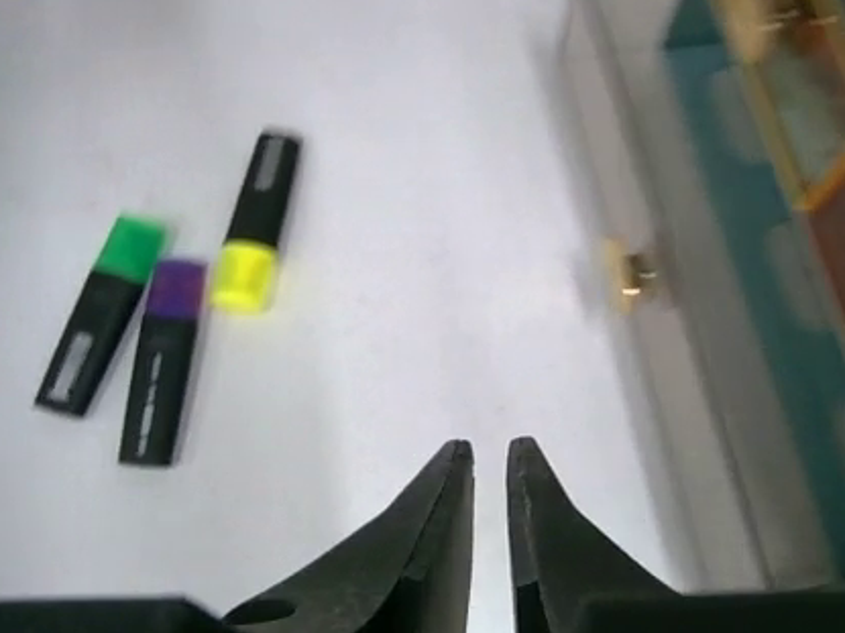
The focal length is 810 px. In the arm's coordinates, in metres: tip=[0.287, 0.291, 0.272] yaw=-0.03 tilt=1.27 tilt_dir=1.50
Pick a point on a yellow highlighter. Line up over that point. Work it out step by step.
Yellow highlighter: pixel (245, 271)
Where the gripper would land: (439, 594)
Gap right in the image ≈ -0.104 m
Gap up in the image ≈ 0.156 m
Image right, in the arm's axes = (cos(yaw), sin(yaw)) = (cos(-0.03), sin(-0.03)) = (1.000, -0.030)
Image up, in the arm's axes = (-sin(yaw), cos(yaw)) = (0.030, 1.000)
Move = gap right × image right + gap up × image up = -0.104 × (1.000, -0.030) + 0.156 × (0.030, 1.000) = (-0.099, 0.159) m
Target = tip + move = (0.287, 0.291) + (-0.099, 0.159) = (0.188, 0.450) m
Distance to move = √((-0.099)² + 0.159²) = 0.187 m
Lined up before the move (within 0.02 m)? 0.187 ≥ 0.02, so no
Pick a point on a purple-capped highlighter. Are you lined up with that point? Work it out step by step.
Purple-capped highlighter: pixel (170, 328)
Where the gripper would land: (439, 594)
Gap right in the image ≈ -0.137 m
Gap up in the image ≈ 0.124 m
Image right, in the arm's axes = (cos(yaw), sin(yaw)) = (cos(-0.03), sin(-0.03)) = (1.000, -0.030)
Image up, in the arm's axes = (-sin(yaw), cos(yaw)) = (0.030, 1.000)
Move = gap right × image right + gap up × image up = -0.137 × (1.000, -0.030) + 0.124 × (0.030, 1.000) = (-0.133, 0.128) m
Target = tip + move = (0.287, 0.291) + (-0.133, 0.128) = (0.154, 0.419) m
Distance to move = √((-0.133)² + 0.128²) = 0.185 m
Lined up (within 0.02 m)? 0.185 ≥ 0.02, so no
